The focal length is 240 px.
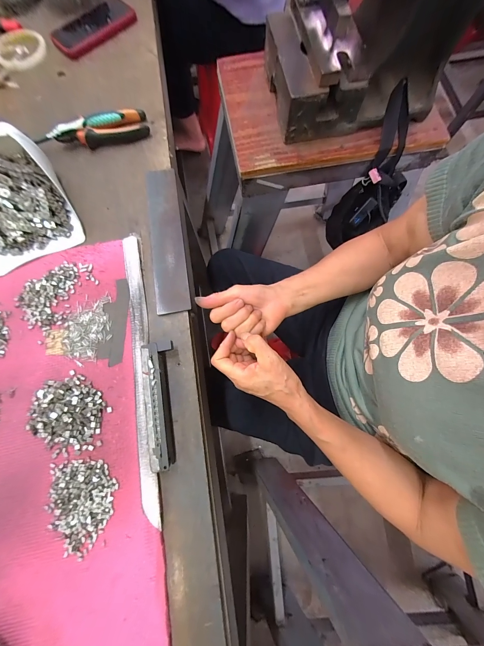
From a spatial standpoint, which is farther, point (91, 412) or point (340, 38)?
point (340, 38)

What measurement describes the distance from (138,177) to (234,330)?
0.314 metres

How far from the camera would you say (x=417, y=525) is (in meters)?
0.271

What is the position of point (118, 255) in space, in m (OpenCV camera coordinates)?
(-0.184, -0.100, 0.363)

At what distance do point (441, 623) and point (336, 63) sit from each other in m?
1.333

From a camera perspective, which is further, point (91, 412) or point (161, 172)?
point (161, 172)

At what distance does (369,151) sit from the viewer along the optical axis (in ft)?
1.506

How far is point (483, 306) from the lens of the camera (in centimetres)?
19.7

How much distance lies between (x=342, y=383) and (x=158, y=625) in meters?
0.355

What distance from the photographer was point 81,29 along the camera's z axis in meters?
0.531

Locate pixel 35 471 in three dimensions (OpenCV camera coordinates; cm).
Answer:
(-25.3, 18.2, 29.9)

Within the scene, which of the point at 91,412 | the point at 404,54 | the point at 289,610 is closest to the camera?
the point at 91,412

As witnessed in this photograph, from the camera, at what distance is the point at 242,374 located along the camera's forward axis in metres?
0.298

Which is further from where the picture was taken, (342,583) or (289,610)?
(289,610)

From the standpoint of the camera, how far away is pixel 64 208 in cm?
38.0

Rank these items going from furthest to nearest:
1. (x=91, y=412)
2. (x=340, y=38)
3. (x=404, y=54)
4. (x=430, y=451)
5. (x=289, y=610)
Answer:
(x=289, y=610) > (x=404, y=54) > (x=340, y=38) > (x=91, y=412) > (x=430, y=451)

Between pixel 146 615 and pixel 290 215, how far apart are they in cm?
126.2

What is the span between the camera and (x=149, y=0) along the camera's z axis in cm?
52.6

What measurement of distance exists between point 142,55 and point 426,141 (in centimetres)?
57.6

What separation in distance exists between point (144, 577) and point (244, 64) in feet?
2.856

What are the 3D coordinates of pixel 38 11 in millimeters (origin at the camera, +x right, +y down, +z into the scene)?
(-430, -655, 514)

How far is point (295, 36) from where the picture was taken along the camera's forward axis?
1.392ft

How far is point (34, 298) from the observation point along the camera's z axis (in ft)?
1.134
